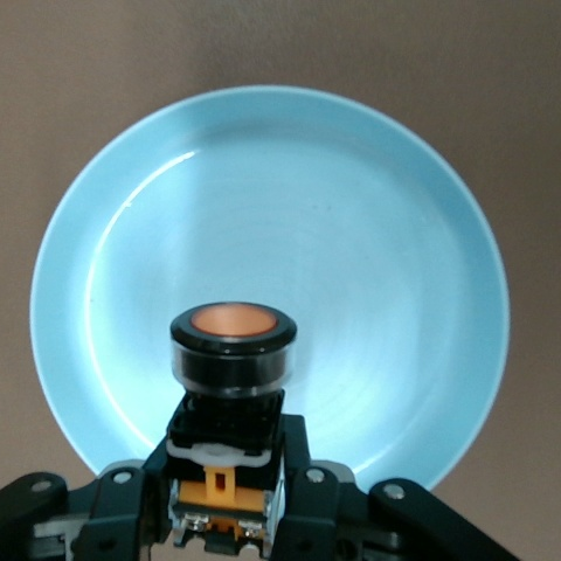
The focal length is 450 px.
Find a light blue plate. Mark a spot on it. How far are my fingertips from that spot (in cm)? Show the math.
Where the fingertips would meet: pixel (237, 456), depth: about 16.4 cm
Light blue plate: pixel (289, 199), depth: about 18.0 cm
Ahead = object depth - fingertip depth = 18.0 - 16.4 = 1.6 cm
Right of the fingertips: about 2.0 cm
Down from the fingertips: about -9.6 cm
Straight-line distance = sqrt(ahead^2 + right^2 + down^2) = sqrt(1.6^2 + 2.0^2 + (-9.6)^2) = 9.9 cm
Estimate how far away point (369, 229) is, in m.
0.18
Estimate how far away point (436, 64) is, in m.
0.17
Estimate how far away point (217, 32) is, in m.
0.17
